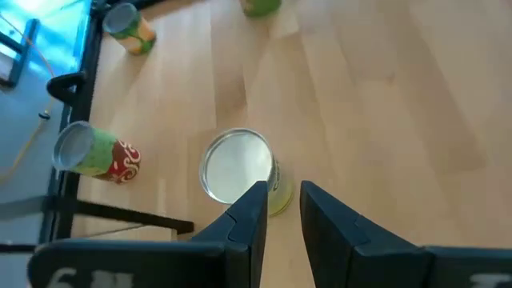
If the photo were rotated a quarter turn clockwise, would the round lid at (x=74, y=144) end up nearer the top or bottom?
top
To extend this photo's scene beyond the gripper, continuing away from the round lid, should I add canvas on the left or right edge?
right
